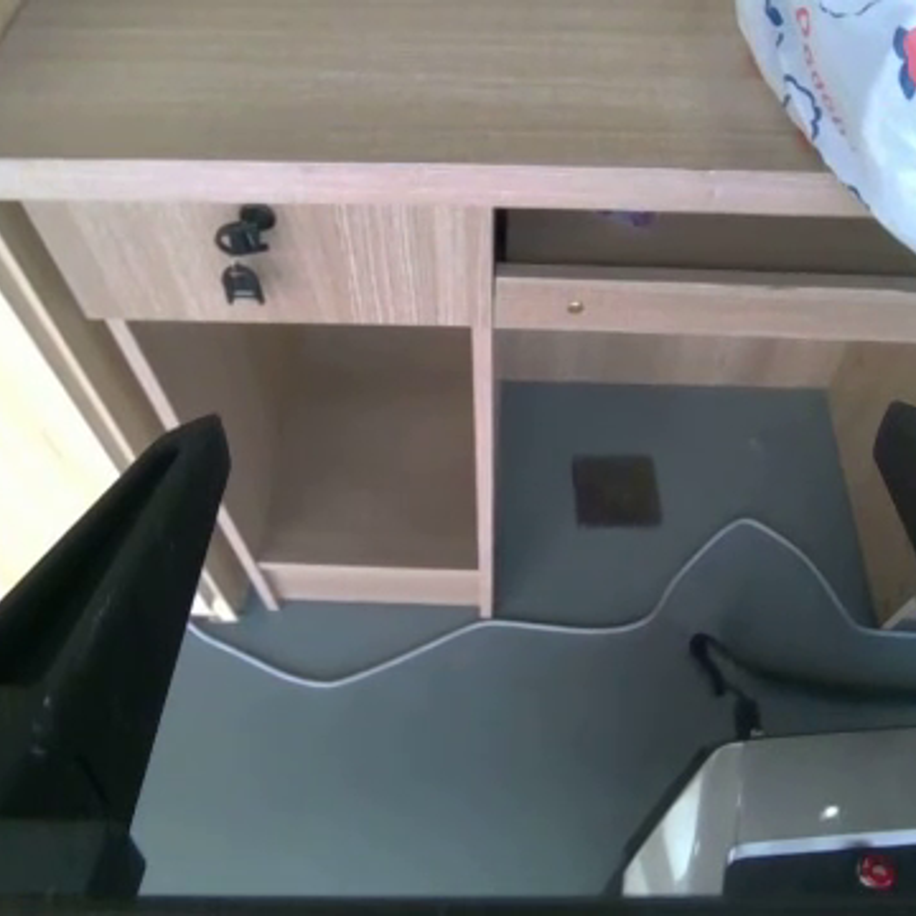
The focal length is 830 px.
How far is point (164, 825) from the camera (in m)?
0.96
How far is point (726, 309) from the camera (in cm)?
57.1
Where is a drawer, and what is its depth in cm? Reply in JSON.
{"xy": [360, 265], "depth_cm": 55.2}
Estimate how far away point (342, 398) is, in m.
1.12
